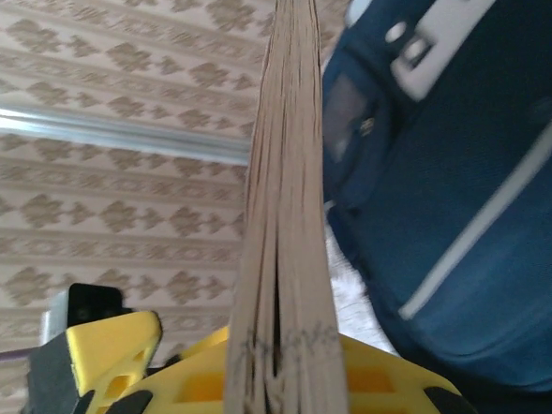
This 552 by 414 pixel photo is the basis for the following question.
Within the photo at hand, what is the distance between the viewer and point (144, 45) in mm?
590

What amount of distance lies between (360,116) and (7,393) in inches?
26.44

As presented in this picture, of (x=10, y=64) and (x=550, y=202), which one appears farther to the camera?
(x=10, y=64)

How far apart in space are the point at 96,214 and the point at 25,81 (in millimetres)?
266

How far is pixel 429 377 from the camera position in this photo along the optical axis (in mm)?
65

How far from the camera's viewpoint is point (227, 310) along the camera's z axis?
76.3cm

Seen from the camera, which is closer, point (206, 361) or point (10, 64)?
point (206, 361)

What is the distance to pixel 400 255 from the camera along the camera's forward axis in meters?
0.293

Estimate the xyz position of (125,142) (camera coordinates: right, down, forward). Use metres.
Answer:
(-0.325, -0.138, 0.791)

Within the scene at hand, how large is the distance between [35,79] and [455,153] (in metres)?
0.704

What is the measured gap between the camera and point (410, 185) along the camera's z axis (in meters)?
0.292

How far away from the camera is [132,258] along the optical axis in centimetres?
72.8

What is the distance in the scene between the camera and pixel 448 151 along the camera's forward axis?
0.843ft

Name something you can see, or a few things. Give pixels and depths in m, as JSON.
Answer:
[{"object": "backpack", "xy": [467, 188], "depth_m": 0.241}]

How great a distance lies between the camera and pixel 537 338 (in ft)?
0.653

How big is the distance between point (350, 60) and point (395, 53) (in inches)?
3.25

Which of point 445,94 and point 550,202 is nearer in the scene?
point 550,202

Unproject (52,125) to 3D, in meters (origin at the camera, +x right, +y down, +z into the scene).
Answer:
(-0.452, -0.165, 0.739)
